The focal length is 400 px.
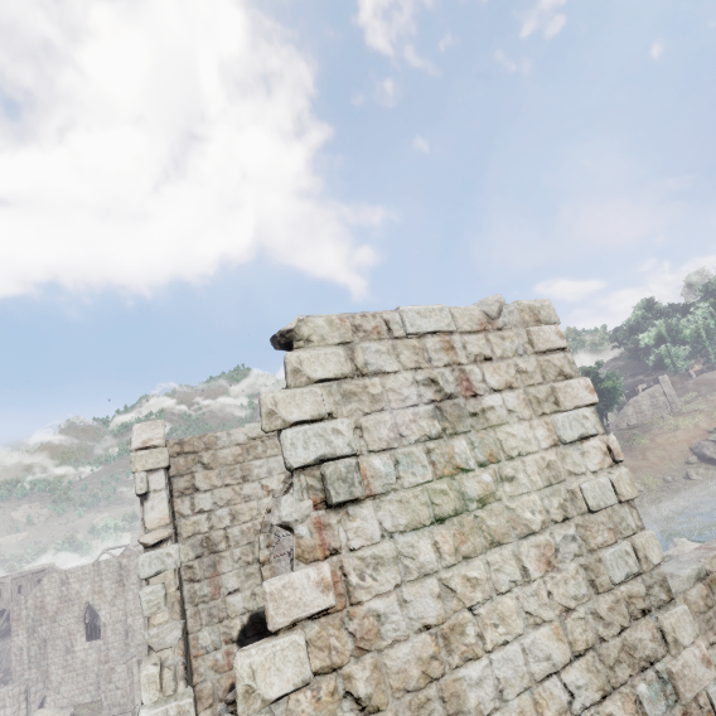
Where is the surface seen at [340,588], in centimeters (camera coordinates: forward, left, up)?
(355, 15, -207)

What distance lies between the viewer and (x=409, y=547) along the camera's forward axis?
12.9ft

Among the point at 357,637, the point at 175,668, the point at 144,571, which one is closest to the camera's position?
the point at 357,637

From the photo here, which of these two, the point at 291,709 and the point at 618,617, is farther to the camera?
the point at 618,617

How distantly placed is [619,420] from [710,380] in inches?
669

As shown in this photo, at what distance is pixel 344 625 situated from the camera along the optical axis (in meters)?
3.45

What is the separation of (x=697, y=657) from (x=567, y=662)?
1.92 metres

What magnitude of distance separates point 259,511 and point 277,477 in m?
0.82

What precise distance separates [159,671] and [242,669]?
267cm

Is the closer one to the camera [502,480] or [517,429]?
[502,480]

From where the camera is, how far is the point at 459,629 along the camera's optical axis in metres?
3.80

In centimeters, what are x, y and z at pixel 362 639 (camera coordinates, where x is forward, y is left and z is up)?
(346, -4, -247)

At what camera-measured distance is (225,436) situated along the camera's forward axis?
8985 mm

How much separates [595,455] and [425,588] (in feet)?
9.95

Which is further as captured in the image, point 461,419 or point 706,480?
point 706,480

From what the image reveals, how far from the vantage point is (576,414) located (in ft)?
17.6

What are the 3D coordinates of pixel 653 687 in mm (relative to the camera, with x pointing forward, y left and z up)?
(4327, -3227, -3616)

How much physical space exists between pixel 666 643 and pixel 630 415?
60.4 metres

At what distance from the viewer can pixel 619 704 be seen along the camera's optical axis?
4110mm

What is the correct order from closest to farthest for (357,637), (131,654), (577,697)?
(357,637) < (577,697) < (131,654)

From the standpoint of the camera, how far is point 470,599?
13.0 feet

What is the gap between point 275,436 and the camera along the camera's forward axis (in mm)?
9401

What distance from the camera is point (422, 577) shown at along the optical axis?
3857mm
